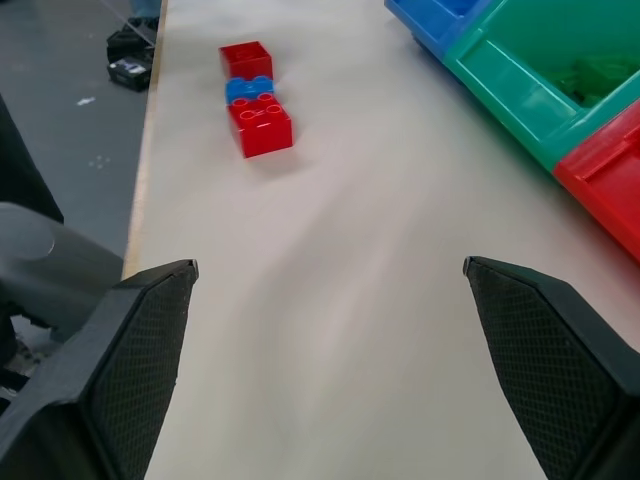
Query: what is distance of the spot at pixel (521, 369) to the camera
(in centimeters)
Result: 7.8 centimeters
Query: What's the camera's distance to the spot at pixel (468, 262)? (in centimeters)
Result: 10.2 centimeters
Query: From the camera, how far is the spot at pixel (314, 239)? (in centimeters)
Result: 19.4 centimeters
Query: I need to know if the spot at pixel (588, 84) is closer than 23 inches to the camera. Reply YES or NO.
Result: YES
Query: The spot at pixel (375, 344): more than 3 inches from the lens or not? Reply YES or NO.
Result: YES
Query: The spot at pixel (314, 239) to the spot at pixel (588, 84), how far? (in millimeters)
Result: 216 millimeters
